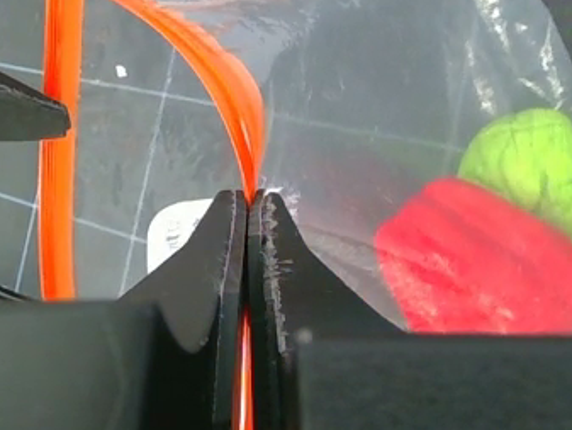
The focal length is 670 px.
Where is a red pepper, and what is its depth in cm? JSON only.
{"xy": [471, 264], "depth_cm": 37.7}
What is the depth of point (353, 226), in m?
0.415
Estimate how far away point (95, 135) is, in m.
0.526
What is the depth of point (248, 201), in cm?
13.5
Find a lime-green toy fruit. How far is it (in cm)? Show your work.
Location: (532, 157)
Opposite edges: (521, 207), (569, 121)
Size in the image = sqrt((569 - 521)**2 + (207 - 121)**2) = 98 px
Physical size ~ 5.4 cm
Distance from the camera = focal length * physical size / size in the image = 670 * 5.4 / 98 = 36.9 cm
